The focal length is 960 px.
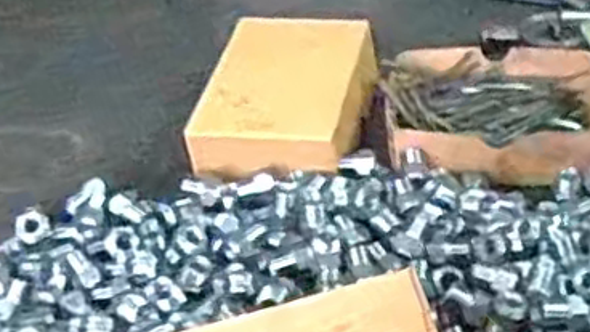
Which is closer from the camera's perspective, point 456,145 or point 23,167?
point 456,145

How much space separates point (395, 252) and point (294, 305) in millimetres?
109

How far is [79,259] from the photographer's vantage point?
2.263ft

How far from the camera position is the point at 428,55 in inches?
31.14

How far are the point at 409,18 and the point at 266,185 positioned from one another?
0.342 metres

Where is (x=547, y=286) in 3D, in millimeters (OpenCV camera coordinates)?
(153, 73, 574)

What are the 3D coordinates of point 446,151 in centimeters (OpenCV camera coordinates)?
(11.4, -1.1, 71.8)

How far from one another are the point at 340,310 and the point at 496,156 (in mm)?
224

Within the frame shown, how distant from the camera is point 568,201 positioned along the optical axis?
69.2 centimetres

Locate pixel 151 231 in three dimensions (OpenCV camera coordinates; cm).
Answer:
(-10.2, 4.7, 69.7)

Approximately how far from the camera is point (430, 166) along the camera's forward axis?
0.717m

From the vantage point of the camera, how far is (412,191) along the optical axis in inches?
27.17

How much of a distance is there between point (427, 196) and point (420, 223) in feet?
0.126

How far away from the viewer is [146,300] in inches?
24.82

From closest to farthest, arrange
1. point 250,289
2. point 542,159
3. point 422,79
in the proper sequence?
point 250,289
point 542,159
point 422,79

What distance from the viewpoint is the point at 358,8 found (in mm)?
1010

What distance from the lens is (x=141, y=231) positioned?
696 millimetres

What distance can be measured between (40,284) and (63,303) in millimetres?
27

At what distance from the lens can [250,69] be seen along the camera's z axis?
30.63 inches

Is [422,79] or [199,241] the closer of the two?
[199,241]

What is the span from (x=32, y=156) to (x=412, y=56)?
0.335m

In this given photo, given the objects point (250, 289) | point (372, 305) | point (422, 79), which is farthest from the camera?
point (422, 79)

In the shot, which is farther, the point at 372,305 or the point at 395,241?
the point at 395,241
